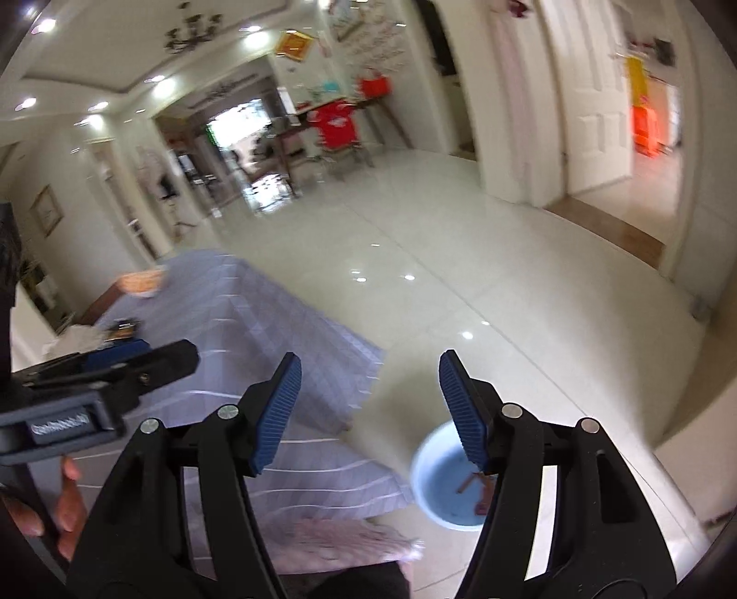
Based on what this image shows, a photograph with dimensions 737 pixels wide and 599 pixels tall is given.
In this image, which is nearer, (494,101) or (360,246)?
(494,101)

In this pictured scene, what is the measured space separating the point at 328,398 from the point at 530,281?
97.0 cm

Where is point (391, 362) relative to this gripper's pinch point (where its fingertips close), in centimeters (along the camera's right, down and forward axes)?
(7.4, 24.5, 86.7)

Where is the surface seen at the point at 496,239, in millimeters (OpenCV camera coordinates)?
(631, -222, 1318)

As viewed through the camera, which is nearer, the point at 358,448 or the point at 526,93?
the point at 358,448

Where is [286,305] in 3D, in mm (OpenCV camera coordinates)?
(-126, 32, 413)

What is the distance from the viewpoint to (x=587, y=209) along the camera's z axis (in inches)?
49.34

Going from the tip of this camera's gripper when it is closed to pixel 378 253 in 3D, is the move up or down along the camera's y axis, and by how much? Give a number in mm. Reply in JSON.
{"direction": "up", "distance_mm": 204}

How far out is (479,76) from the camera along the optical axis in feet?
3.723

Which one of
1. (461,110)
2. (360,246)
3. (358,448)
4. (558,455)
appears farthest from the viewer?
(461,110)

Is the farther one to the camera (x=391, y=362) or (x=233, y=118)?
(x=233, y=118)

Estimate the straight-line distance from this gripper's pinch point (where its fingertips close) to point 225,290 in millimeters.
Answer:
234

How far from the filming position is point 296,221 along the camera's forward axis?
2338mm

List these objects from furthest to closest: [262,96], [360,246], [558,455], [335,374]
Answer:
[262,96] → [360,246] → [335,374] → [558,455]

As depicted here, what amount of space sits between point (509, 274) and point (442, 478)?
0.858m

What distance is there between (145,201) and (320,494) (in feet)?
14.875

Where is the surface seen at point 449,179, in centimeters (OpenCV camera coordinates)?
(60.4, -79.7, 202.1)

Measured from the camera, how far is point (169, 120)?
3.373 meters

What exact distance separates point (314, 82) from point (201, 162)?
2.389 m

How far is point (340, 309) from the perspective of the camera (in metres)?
1.310

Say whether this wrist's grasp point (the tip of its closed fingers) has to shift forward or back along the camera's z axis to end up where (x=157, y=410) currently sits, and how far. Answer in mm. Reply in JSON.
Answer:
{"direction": "forward", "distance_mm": 40}

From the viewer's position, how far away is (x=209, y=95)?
349.1 cm

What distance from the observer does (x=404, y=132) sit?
2.901 m

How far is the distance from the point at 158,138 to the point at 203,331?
185.24 inches

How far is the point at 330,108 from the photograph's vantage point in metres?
2.336

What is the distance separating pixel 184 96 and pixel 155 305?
4.715 metres

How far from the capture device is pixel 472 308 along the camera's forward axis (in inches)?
41.48
